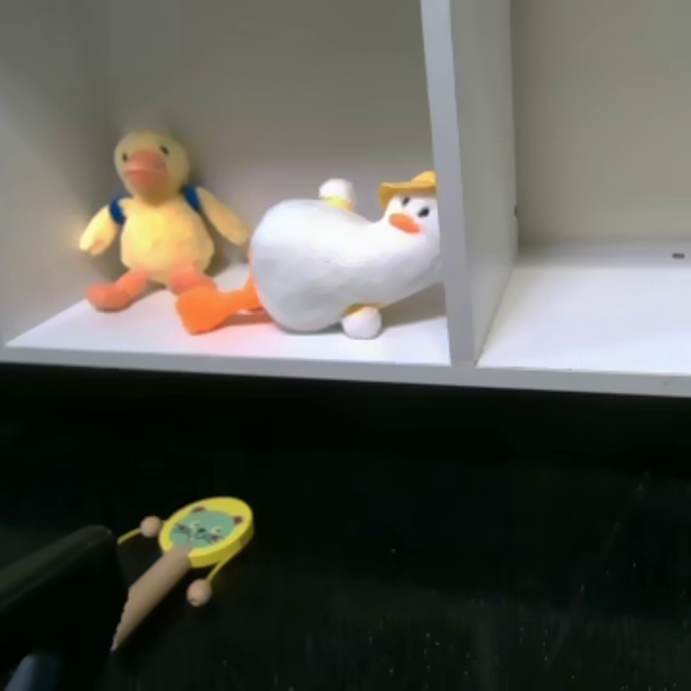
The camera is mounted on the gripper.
An arm moving in from the image's right side grabs the first object it reaches horizontally. Which is it, the white goose plush or the yellow duck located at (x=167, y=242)?
the white goose plush
If you cut the photo in half but wanted to keep the rattle, which half would you throw away, left or right?
right
In a 180-degree rotated copy of this photo, is the gripper to the right of the white goose plush?
no
Say someone nudges the yellow duck straight away from the middle of the picture. Would it slide right or left?
left
The rattle would vanish from the frame earliest under a pan in which direction, right or left?
right
